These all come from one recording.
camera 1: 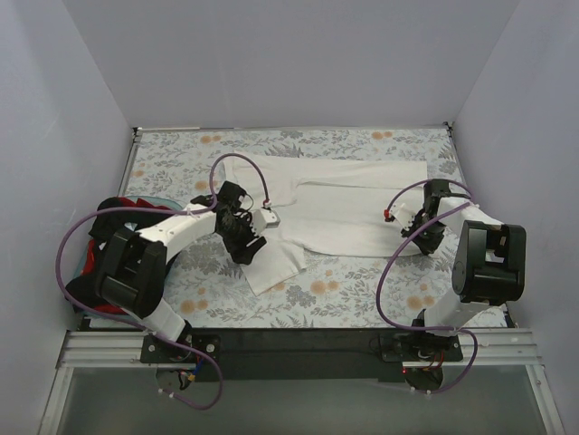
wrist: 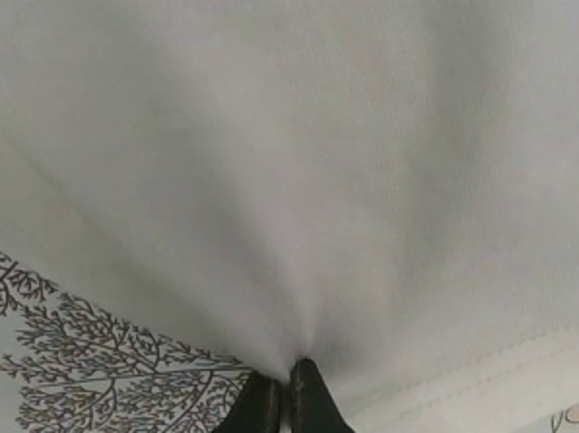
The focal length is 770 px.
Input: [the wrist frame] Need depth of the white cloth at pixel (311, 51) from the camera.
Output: 10.8 centimetres.
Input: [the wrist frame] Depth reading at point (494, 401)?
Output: 15.8 centimetres.
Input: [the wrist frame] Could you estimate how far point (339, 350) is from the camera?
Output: 14.3 centimetres.
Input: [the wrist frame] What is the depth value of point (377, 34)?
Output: 10.7 centimetres.
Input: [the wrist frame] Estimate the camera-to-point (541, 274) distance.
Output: 13.6 centimetres.
